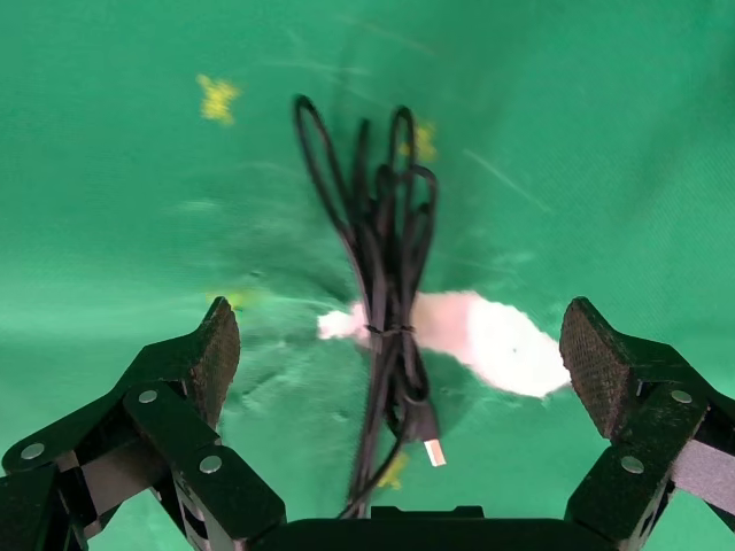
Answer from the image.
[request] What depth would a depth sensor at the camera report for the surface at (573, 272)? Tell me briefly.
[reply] Depth: 18.4 cm.
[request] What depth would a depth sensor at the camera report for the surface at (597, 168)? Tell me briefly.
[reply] Depth: 17.8 cm.
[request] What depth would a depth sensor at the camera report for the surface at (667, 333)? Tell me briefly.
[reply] Depth: 19.1 cm.
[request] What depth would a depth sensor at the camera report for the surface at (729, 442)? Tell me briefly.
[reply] Depth: 9.5 cm.
